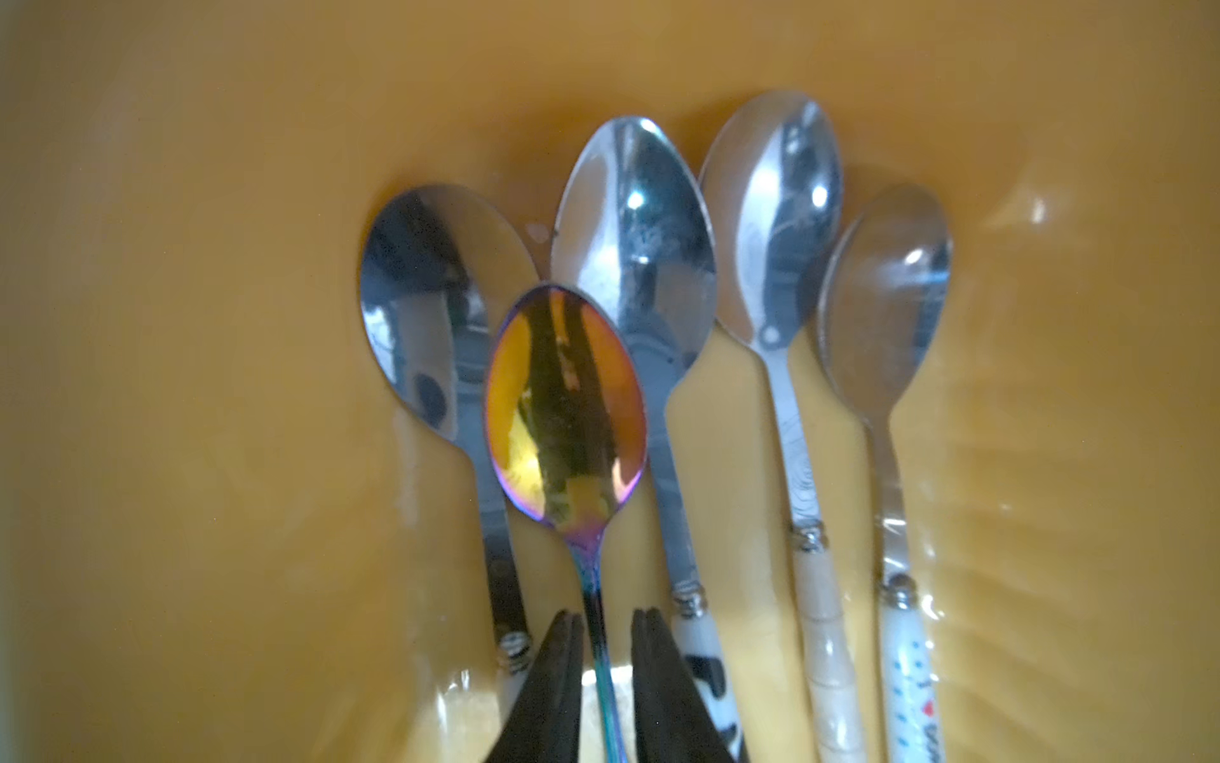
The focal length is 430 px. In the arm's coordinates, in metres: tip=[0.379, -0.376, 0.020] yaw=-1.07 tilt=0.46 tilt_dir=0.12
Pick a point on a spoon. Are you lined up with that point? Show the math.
Spoon: at (563, 402)
Where the gripper would land: (604, 620)
Error right in the picture: about -0.009 m
Error up in the picture: about 0.048 m
Picture right, in the arm's axes = (cos(yaw), sin(yaw)) = (cos(-1.07), sin(-1.07)) = (0.480, -0.877)
Picture up, in the arm's axes = (-sin(yaw), cos(yaw)) = (0.877, 0.480)
Move = error right * picture right + error up * picture up = -0.009 * (0.480, -0.877) + 0.048 * (0.877, 0.480) = (0.038, 0.031) m
Target = tip + move = (0.379, -0.376) + (0.038, 0.031) = (0.417, -0.345) m
Length of the move = sqrt(0.038^2 + 0.031^2) = 0.049 m
Lined up (within 0.02 m)? 0.049 >= 0.02, so no
